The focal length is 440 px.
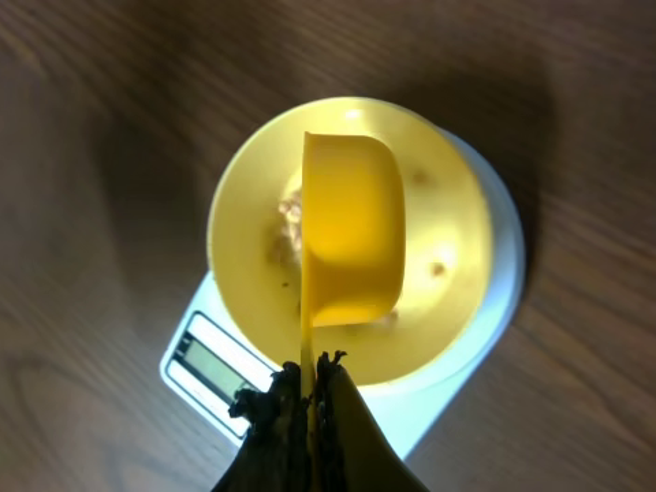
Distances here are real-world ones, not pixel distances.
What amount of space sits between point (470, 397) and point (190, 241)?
0.647 ft

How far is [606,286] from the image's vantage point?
0.235 m

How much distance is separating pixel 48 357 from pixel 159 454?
0.117 meters

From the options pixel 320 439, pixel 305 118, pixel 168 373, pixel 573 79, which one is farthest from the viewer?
pixel 168 373

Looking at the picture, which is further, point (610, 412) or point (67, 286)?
point (67, 286)

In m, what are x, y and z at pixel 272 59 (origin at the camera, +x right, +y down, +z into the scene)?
(-0.035, -0.117, 0.274)

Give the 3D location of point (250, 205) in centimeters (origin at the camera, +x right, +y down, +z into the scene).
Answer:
(-3.7, -1.9, 21.2)

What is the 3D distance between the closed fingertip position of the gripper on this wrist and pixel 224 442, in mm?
230

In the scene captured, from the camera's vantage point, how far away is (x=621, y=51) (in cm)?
22.9

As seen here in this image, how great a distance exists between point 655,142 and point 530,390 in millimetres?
140

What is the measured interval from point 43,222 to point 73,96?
0.098 metres

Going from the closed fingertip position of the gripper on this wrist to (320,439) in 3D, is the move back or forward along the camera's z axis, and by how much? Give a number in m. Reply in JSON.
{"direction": "back", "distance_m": 0.029}

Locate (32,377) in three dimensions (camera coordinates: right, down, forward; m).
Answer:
(-0.234, 0.105, 0.334)

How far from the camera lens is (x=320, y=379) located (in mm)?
84

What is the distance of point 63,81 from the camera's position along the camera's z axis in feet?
1.034

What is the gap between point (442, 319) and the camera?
0.194 metres

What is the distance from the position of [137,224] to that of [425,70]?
0.699 ft

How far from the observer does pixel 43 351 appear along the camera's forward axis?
0.330 metres

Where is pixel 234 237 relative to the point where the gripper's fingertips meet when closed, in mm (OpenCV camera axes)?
(-38, -39, 113)

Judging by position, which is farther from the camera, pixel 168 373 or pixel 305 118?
pixel 168 373

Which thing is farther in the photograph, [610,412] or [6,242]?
[6,242]

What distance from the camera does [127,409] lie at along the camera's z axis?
31.2 centimetres

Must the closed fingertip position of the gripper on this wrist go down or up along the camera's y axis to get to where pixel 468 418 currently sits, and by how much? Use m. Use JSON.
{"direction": "down", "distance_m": 0.063}

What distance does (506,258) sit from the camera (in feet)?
0.687

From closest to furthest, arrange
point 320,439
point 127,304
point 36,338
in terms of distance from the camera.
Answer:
point 320,439 → point 127,304 → point 36,338

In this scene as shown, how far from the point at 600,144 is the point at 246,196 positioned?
0.180m

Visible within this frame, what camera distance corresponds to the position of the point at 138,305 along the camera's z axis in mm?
306
